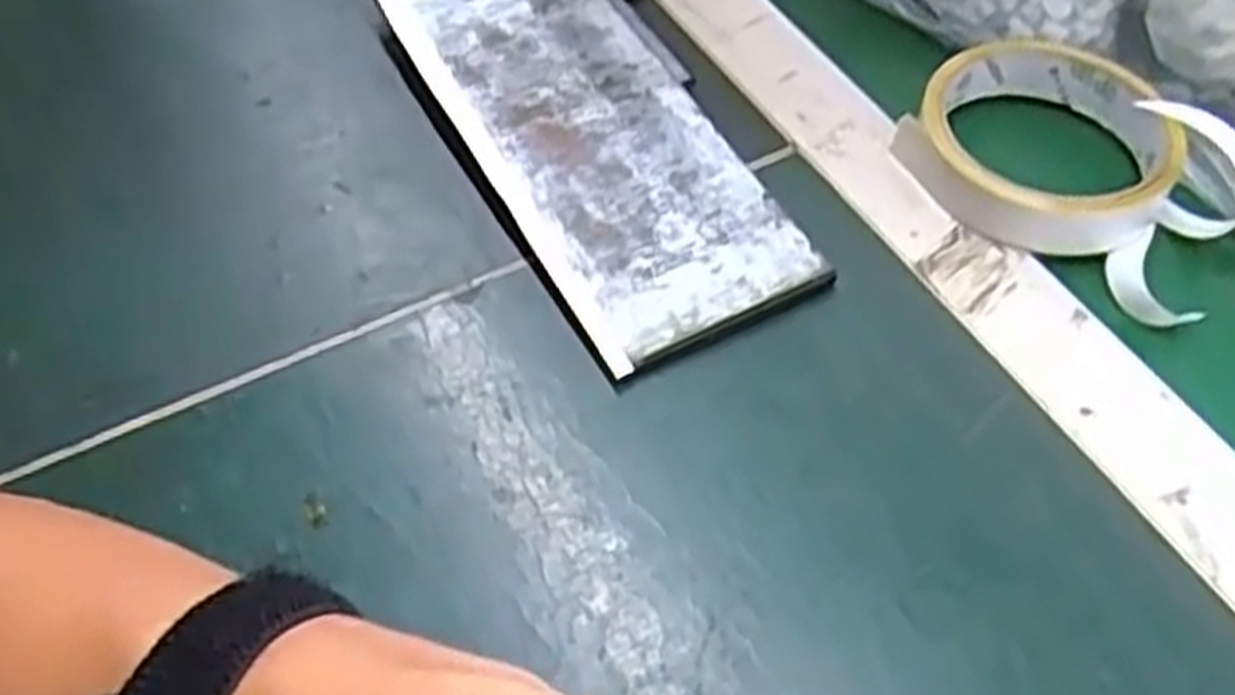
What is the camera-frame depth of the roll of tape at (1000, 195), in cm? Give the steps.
Edge pixels: (927, 85), (1154, 222)
Physical size parallel to the image plane ≈ 9.5 cm
Apparent size = sqrt((1154 - 927)^2 + (222 - 85)^2) = 265 px
Focal length ≈ 1200 px
Distance from the camera = focal length * physical size / apparent size = 1200 * 9.5 / 265 = 43.0 cm
